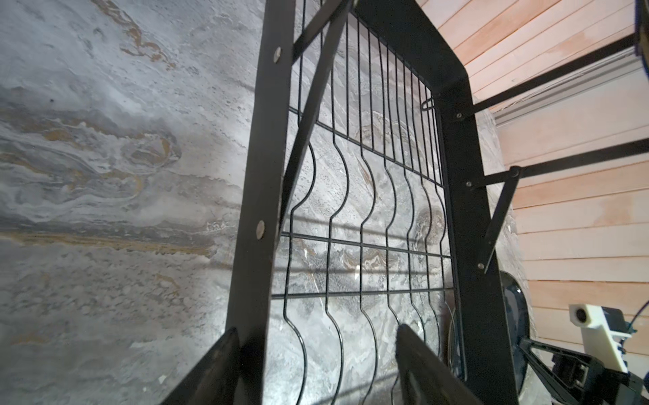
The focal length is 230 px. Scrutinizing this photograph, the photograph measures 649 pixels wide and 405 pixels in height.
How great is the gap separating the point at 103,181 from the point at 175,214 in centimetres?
3.6

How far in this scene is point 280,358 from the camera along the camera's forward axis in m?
0.161

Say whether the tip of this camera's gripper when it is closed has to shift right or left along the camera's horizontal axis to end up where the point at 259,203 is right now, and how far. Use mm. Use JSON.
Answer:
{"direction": "left", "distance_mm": 26}

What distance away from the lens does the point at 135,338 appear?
11.7 centimetres

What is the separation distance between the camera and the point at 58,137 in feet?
0.370

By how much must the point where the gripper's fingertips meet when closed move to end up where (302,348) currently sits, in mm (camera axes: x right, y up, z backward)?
(-11, -47, -77)

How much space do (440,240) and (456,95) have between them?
0.194 metres

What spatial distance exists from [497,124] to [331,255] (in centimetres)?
78.6

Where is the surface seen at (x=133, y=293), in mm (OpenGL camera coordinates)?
(-97, -42, -119)

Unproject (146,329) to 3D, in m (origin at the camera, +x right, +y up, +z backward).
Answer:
(-0.091, -0.060, -0.120)

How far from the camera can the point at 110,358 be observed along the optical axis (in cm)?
11.0

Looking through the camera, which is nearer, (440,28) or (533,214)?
(440,28)

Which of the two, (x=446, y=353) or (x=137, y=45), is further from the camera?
(x=446, y=353)

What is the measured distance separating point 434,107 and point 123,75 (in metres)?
0.368

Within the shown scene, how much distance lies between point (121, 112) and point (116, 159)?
0.027 m

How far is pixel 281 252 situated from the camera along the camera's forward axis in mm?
175

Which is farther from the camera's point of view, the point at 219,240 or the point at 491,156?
the point at 491,156

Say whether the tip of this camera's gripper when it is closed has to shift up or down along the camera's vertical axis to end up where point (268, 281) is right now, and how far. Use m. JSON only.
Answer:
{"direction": "up", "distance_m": 0.024}

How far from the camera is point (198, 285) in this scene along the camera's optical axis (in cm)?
13.8

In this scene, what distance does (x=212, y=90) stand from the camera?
0.164m

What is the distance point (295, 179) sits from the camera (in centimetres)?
10.1

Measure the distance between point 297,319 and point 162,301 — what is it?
0.090 metres

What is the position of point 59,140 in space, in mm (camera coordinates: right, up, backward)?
(-128, 32, -113)

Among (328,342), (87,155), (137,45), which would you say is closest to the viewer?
(87,155)

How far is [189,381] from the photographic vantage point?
0.220ft

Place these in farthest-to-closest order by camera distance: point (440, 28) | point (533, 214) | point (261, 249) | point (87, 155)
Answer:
point (533, 214) > point (440, 28) > point (87, 155) > point (261, 249)

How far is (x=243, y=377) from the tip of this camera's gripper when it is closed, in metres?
0.030
